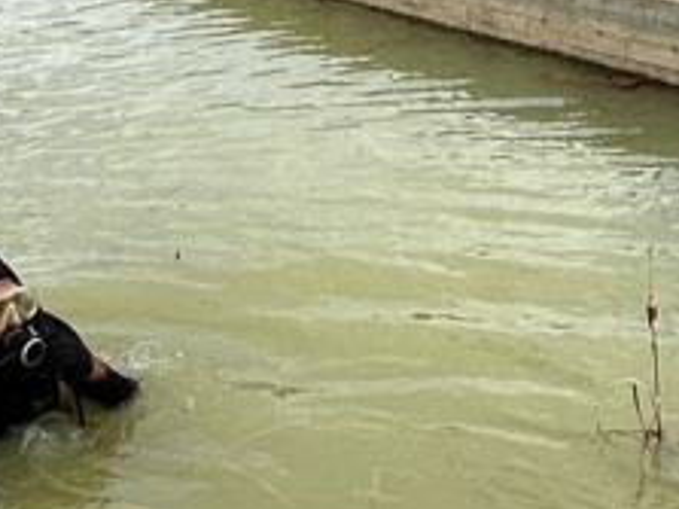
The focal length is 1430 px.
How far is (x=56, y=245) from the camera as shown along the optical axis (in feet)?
18.9

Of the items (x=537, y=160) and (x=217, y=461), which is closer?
(x=217, y=461)

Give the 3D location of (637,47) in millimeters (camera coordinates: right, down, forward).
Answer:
(1482, -1029, 7024)

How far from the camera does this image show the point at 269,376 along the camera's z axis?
464 centimetres

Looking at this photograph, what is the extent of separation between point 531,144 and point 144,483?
9.31ft

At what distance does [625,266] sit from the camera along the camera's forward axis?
16.7 feet

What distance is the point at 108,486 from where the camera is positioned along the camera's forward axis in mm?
4165

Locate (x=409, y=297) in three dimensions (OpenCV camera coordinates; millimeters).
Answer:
(248, 149, 5030)

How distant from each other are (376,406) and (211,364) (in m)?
0.65

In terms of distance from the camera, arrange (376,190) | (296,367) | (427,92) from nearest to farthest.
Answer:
1. (296,367)
2. (376,190)
3. (427,92)

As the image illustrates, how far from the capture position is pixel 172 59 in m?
8.15

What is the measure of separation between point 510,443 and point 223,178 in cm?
254

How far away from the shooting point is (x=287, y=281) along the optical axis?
5.26 m

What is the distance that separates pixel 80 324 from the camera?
512 cm

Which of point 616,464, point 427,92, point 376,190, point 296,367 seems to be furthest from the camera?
point 427,92

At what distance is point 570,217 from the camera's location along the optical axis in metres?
5.51

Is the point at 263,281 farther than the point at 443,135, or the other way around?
the point at 443,135

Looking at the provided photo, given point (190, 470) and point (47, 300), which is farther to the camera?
point (47, 300)

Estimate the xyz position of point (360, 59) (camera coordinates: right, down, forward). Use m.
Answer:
(0.12, -1.07, 7.88)

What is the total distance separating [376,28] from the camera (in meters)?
8.43

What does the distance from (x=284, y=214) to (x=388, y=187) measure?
1.53ft

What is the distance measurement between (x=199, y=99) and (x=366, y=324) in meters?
2.85

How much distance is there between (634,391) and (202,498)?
1.26m
